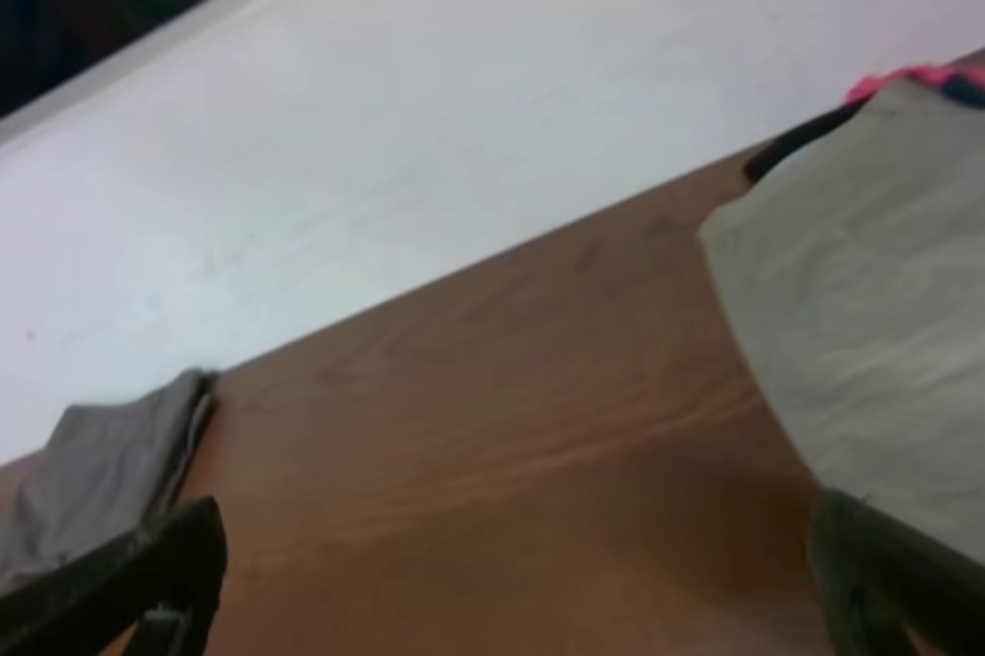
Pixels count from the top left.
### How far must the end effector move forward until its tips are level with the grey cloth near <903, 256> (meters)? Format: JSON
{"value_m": 0.335}

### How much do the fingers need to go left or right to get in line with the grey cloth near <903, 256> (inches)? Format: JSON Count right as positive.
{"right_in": 11.0}

